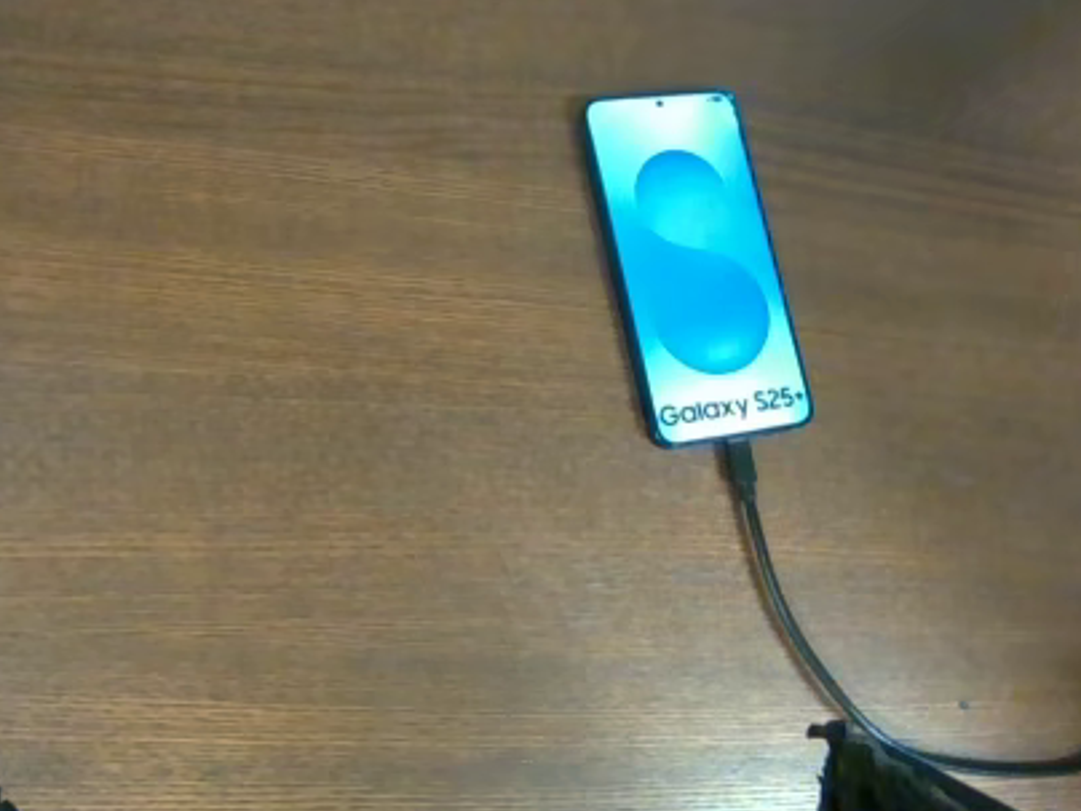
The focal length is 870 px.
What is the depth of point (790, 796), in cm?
35.1
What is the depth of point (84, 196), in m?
0.335
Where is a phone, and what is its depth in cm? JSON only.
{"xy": [721, 370], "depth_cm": 36.9}
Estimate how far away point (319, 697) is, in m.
0.321
